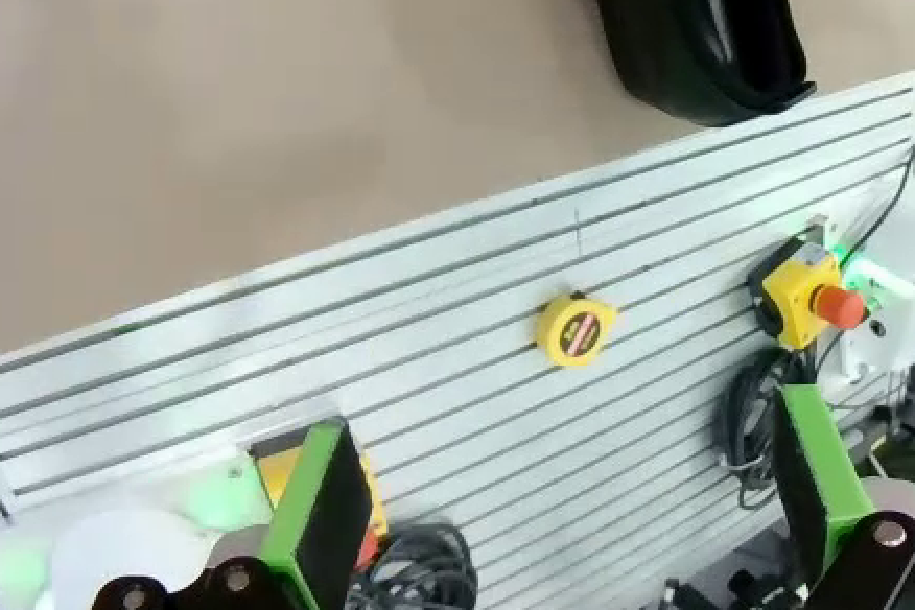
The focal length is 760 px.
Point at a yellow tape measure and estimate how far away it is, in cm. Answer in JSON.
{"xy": [575, 324], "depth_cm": 61.3}
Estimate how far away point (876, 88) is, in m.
0.82
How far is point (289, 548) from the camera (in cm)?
10.8
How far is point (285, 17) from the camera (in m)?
0.31
